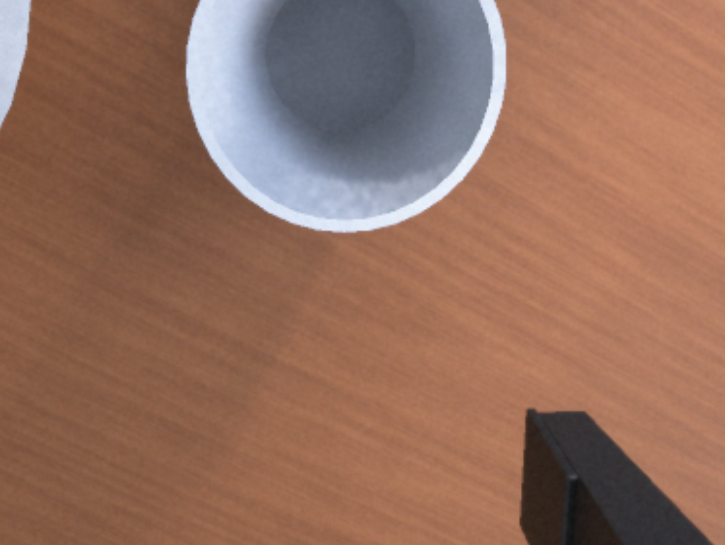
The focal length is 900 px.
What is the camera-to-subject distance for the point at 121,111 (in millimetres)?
288

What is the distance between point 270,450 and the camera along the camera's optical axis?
1.066ft

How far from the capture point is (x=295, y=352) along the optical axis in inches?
12.37

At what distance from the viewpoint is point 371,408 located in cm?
32.2

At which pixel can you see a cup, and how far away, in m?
(346, 64), 0.284 m

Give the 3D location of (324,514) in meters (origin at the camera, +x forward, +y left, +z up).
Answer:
(0.334, 0.014, -0.091)

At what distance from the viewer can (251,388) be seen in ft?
1.042

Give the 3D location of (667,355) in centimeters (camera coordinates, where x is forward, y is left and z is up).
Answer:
(32.0, -10.6, -2.9)

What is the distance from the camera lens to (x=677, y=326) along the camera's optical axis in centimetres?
31.7

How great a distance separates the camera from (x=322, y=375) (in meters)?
0.317

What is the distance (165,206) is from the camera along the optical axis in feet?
0.977
